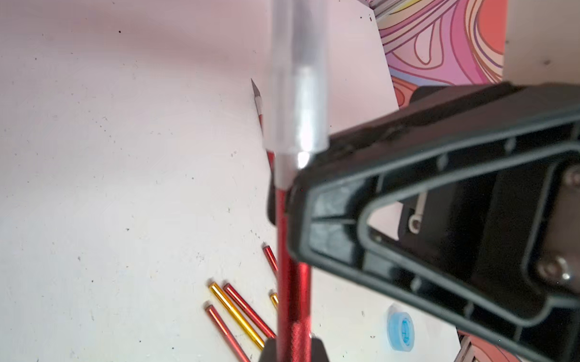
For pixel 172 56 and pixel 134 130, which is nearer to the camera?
pixel 134 130

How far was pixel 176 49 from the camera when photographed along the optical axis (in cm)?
31.2

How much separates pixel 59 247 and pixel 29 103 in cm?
9.3

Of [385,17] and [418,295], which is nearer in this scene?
[418,295]

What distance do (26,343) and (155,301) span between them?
7.8cm

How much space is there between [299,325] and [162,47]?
0.299 meters

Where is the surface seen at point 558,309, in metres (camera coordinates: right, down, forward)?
(0.071, 0.032, 0.085)

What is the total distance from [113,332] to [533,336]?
238mm

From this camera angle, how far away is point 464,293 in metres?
0.076

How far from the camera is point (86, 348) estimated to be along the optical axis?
0.687 feet

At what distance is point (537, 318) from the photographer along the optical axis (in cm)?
7.9

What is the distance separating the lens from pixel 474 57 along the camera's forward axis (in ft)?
2.128

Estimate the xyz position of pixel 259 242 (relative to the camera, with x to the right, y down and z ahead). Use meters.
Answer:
(-0.032, 0.059, 0.333)

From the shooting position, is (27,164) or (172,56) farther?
(172,56)

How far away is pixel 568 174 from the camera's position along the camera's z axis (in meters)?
0.081

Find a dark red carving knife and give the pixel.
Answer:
(292, 292)

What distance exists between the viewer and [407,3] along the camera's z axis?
72.5 cm

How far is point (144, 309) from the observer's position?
239mm
